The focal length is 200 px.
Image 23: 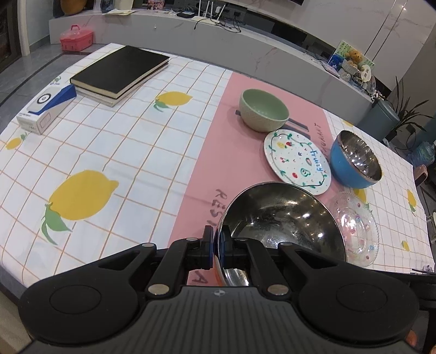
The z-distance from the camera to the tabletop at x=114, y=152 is 27.1cm.
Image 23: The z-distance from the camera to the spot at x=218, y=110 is 38.2cm.
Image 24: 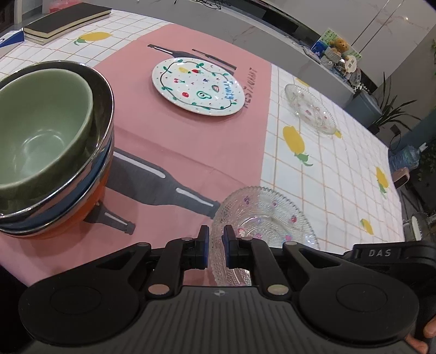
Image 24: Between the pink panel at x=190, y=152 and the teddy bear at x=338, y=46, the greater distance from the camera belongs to the teddy bear.
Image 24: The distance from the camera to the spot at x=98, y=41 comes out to 27.3cm.
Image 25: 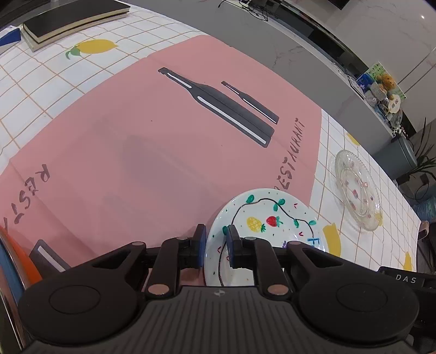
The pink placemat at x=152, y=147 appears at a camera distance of 18.7cm.
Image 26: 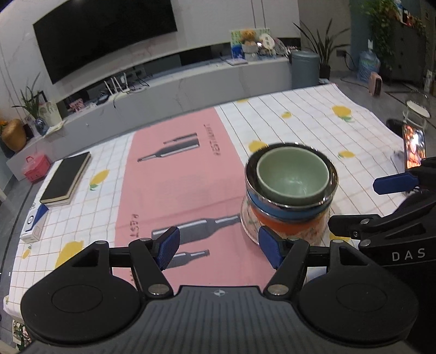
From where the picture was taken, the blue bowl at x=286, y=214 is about 21.9cm away.
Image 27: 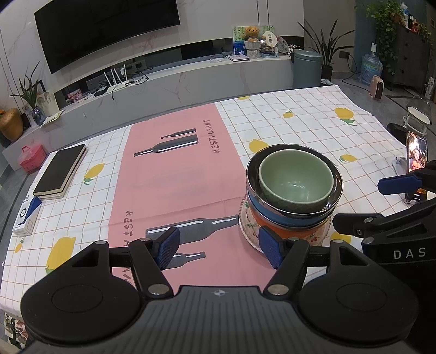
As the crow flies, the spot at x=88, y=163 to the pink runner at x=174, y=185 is 32.9cm.
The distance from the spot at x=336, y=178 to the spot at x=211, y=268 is 21.9cm.
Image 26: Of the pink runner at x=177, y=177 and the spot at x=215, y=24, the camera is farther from the spot at x=215, y=24.
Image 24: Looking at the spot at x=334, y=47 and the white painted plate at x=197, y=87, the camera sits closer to the white painted plate at x=197, y=87.
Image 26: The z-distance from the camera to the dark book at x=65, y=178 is 50.2cm.
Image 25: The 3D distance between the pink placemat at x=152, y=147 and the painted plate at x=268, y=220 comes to 13.4cm.
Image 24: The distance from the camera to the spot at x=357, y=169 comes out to 38.5cm.
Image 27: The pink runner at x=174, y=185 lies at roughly 41.6cm from the camera.
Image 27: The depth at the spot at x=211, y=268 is 28.8cm.
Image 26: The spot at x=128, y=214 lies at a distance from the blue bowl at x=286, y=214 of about 32.3cm.
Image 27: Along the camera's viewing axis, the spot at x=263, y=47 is 145.8cm out.
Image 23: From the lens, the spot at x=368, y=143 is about 52.4cm away.
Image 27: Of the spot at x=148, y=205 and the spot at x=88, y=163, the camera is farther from the spot at x=88, y=163.
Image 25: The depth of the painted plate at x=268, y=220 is 19.4cm.
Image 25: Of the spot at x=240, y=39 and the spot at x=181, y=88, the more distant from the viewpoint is the spot at x=240, y=39.
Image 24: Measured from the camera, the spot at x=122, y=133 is 20.6cm away.
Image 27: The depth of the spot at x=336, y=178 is 23.2cm.
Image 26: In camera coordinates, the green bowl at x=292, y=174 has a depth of 28.7cm.
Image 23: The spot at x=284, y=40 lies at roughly 132.5cm from the camera.
